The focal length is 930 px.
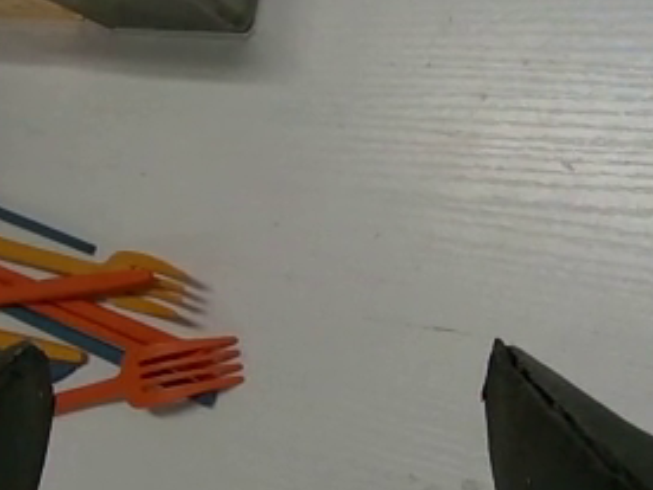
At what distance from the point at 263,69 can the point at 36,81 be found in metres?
0.112

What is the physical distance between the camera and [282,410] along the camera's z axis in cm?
33.4

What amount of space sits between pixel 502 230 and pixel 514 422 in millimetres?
185

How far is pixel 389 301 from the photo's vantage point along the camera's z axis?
0.322 metres

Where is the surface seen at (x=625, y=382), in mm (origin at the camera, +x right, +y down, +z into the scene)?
(92, 42, 287)

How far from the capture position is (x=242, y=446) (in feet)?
1.113

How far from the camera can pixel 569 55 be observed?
307 millimetres

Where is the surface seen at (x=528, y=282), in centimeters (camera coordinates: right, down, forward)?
(6.6, 1.2, 30.3)

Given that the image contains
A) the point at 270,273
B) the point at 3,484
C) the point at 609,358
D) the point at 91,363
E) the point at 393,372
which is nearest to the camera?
the point at 3,484

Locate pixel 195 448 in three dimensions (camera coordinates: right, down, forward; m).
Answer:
(-0.050, 0.077, 0.347)

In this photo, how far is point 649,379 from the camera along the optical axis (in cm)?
28.5

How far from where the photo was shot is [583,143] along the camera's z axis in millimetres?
302

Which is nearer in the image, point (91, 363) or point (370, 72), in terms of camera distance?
point (370, 72)

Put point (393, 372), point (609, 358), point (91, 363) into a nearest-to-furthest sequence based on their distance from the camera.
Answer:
point (609, 358) < point (393, 372) < point (91, 363)

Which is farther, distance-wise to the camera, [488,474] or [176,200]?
[176,200]

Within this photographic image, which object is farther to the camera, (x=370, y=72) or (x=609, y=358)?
(x=370, y=72)

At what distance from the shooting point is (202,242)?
35.7cm

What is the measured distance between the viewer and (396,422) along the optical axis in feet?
1.038

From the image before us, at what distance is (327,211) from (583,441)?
23.9cm

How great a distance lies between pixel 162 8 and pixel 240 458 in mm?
168

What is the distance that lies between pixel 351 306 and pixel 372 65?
0.087 metres

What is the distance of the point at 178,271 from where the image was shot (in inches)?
14.04

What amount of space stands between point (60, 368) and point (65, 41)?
0.458ft
